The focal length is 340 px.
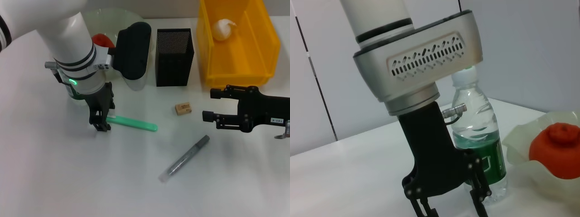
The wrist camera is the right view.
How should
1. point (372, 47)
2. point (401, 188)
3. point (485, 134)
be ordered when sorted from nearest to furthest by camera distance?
point (372, 47), point (485, 134), point (401, 188)

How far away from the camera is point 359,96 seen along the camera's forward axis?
0.87m

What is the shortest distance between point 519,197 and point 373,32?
28.4cm

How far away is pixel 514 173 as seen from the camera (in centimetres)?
49.9

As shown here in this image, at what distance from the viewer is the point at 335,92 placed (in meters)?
0.85

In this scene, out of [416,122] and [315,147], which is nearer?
[416,122]

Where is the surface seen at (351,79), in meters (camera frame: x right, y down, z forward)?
(-0.207, -0.074, 0.856)

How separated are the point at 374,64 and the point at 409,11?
0.62 metres

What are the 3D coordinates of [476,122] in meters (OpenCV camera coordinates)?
(0.051, 0.018, 0.413)

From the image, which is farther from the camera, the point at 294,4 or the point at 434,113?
the point at 294,4

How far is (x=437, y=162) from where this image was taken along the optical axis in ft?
1.10

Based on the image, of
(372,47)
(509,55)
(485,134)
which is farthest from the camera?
(509,55)

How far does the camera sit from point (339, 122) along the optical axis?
34.18 inches

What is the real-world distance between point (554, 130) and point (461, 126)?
0.436 ft

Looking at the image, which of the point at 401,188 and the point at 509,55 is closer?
the point at 401,188

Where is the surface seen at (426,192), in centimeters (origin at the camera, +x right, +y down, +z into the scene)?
(-0.9, 8.5, 34.0)

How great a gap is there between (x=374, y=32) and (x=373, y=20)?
0.035 feet

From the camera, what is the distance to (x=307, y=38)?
2.634ft

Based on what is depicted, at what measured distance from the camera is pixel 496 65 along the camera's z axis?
84.0 centimetres

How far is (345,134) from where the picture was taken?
879 millimetres

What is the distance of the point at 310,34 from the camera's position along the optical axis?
80.4cm

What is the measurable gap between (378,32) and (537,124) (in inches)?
13.05

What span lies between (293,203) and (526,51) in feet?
1.75
